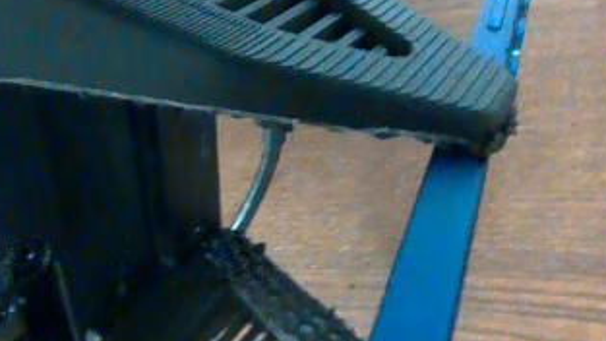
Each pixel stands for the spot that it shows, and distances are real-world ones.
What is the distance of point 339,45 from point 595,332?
0.601 feet

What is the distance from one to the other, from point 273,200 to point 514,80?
25.1 cm

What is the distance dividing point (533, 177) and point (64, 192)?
0.192 meters

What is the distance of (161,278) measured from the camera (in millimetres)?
166

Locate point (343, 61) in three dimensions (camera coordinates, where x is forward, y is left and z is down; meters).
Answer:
(0.085, -0.006, -0.015)

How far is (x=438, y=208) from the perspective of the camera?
0.285 ft

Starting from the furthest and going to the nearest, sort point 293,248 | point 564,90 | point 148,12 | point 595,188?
1. point 293,248
2. point 564,90
3. point 595,188
4. point 148,12

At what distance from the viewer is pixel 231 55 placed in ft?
0.262

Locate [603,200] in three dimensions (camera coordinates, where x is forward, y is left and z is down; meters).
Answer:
(0.237, -0.119, 0.012)

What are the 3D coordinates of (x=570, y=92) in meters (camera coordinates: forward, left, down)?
(0.262, -0.117, -0.034)

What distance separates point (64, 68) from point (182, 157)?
0.077 meters

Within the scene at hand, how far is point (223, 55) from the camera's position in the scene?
80 millimetres

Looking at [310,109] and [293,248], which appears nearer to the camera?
[310,109]

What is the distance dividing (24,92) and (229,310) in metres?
0.075

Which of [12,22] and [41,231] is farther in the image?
[41,231]

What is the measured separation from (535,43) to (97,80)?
24.4cm

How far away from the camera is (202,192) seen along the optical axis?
17.3cm

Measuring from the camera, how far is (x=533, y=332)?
0.770ft

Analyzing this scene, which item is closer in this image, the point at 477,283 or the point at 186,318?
the point at 186,318

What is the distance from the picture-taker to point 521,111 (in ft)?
0.894

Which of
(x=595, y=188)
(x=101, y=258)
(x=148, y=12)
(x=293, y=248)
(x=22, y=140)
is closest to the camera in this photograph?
(x=148, y=12)

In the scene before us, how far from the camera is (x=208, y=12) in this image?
3.28 inches

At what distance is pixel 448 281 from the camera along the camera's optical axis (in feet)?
0.259
